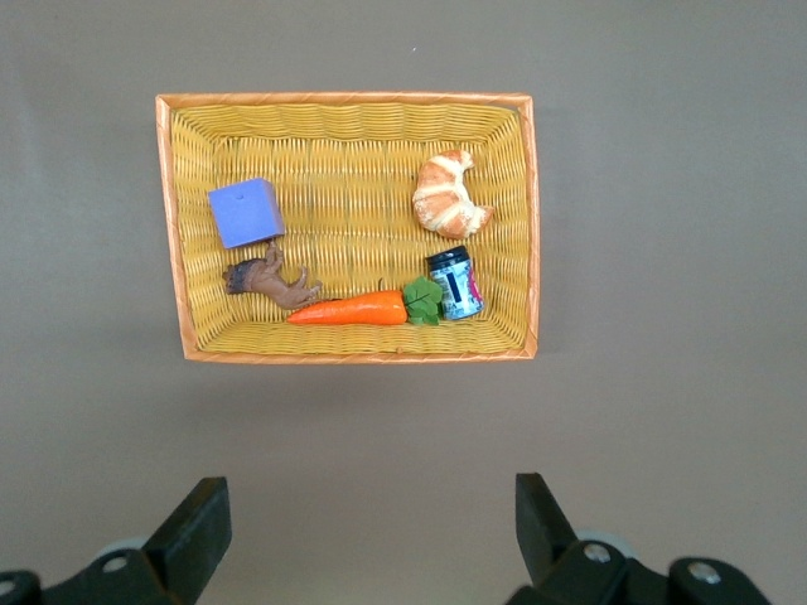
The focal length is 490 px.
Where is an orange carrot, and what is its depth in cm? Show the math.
Position in the image: (382, 308)
Endpoints: (304, 307), (405, 307)
Apparent span = 405 − 304 = 101 px
Actual span ≈ 11.8 cm
Depth = focal length × actual span ÷ apparent span = 490 × 11.8 ÷ 101 = 57.2 cm
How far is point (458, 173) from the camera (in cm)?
53.6
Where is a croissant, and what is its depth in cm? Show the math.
Position in the image: (447, 211)
Endpoints: (432, 158), (465, 237)
Apparent span = √((465 − 432)² + (237 − 158)²) = 86 px
Actual span ≈ 9.4 cm
Depth = focal length × actual span ÷ apparent span = 490 × 9.4 ÷ 86 = 53.6 cm
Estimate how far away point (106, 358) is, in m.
0.58
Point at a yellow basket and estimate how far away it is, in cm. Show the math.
Position in the image: (341, 156)
Endpoints: (168, 229), (538, 225)
Apparent span = √((538 − 168)² + (229 − 225)²) = 370 px
Actual span ≈ 38.8 cm
Depth = focal length × actual span ÷ apparent span = 490 × 38.8 ÷ 370 = 51.4 cm
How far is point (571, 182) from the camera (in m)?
0.57
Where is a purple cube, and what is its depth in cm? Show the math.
Position in the image: (245, 207)
Endpoints: (216, 221), (277, 203)
Apparent span = √((277 − 216)² + (221 − 203)²) = 64 px
Actual span ≈ 6.5 cm
Depth = focal length × actual span ÷ apparent span = 490 × 6.5 ÷ 64 = 49.8 cm
